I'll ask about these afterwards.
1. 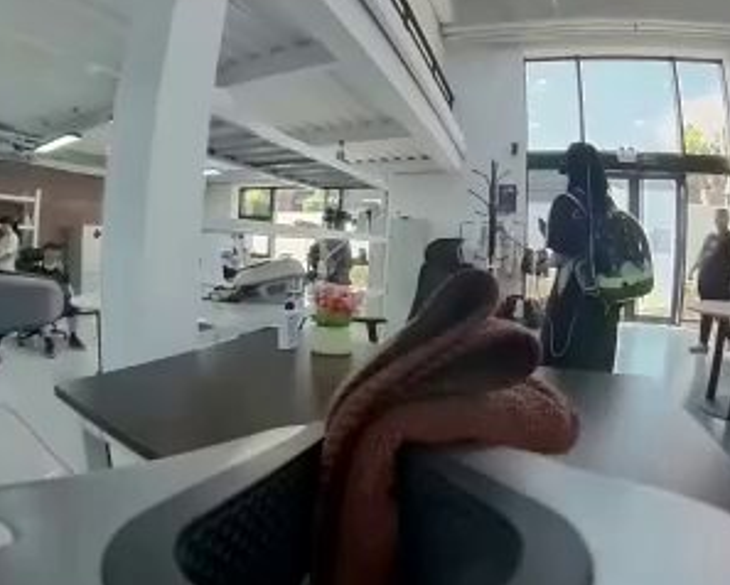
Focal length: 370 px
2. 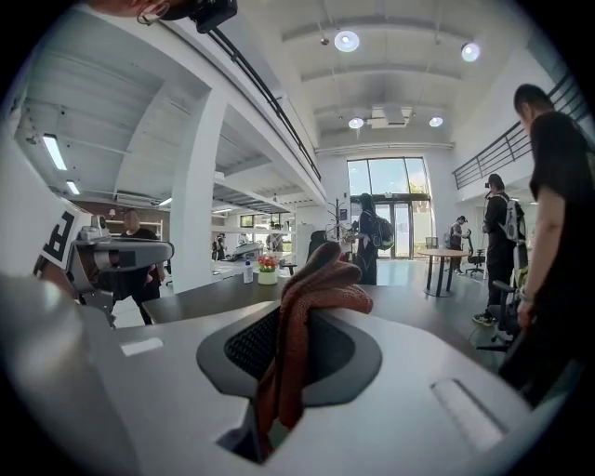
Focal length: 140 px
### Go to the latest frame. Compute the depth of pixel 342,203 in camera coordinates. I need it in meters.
4.99 m

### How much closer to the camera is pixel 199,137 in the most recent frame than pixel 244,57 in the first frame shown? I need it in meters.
1.79 m

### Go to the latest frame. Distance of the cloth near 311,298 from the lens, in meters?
0.09 m

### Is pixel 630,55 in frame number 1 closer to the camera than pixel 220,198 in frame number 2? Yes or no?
No

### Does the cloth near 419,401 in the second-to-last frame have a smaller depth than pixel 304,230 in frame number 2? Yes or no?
Yes

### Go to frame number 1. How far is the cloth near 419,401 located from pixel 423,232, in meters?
5.32 m

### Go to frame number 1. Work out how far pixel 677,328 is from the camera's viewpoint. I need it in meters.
4.36 m

